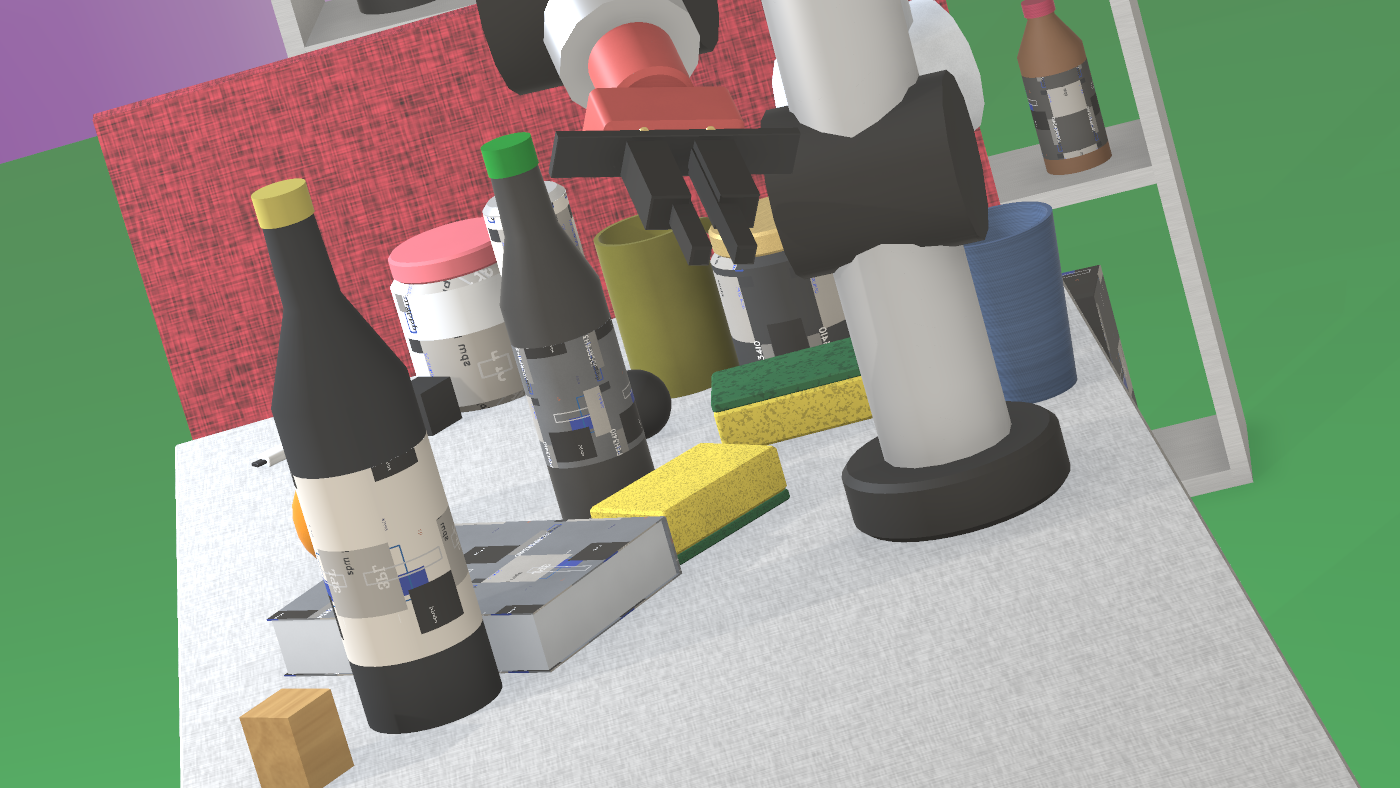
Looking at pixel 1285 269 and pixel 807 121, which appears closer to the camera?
pixel 807 121

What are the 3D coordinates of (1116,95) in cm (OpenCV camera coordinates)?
(48.9, -35.0, 689.4)

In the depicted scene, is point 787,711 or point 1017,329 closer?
point 787,711

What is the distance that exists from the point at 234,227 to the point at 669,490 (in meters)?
0.83

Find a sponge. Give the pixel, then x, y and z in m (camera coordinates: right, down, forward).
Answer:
(789, 395), at (0.053, 0.001, 3.461)

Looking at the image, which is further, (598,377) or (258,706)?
(598,377)

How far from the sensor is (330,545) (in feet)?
10.30

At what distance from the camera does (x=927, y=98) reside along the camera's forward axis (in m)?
3.18

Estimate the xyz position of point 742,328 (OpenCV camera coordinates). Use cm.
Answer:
(2.6, -4.0, 357.5)

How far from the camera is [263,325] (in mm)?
4100

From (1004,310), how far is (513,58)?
518 mm

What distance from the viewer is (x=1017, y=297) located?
11.101 ft

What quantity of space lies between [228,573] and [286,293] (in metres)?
0.44

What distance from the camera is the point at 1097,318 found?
5.49 meters

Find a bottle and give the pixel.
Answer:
(563, 340)

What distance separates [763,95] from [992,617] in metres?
1.06

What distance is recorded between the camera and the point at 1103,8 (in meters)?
7.29

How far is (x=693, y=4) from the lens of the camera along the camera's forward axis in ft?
9.70

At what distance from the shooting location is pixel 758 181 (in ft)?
13.46
